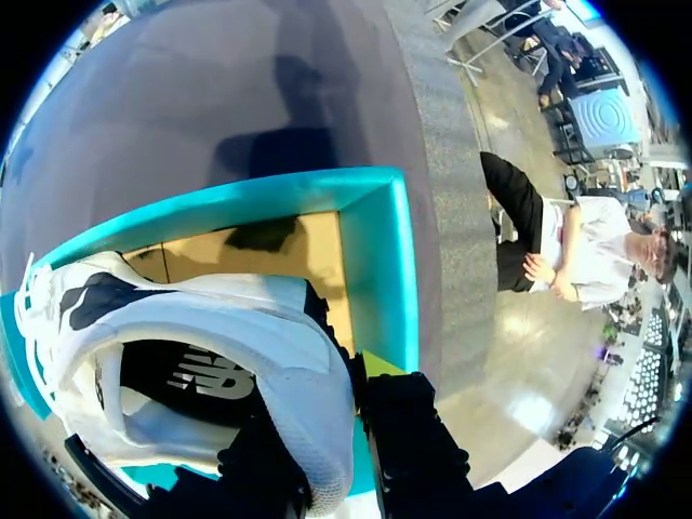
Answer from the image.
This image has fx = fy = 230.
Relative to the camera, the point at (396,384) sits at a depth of 0.08 m.
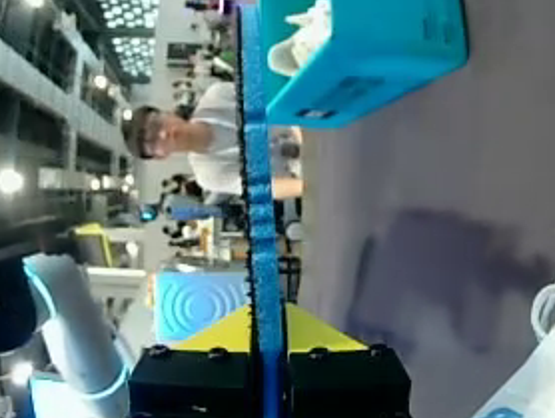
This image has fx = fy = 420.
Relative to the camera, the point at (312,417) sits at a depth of 0.08 m.
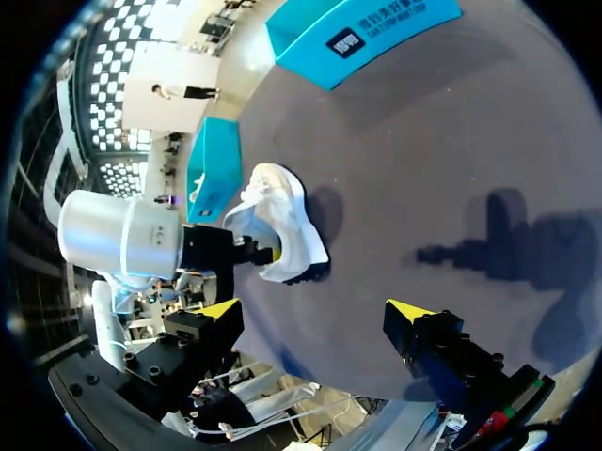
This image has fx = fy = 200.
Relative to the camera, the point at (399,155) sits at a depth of 0.26 m.
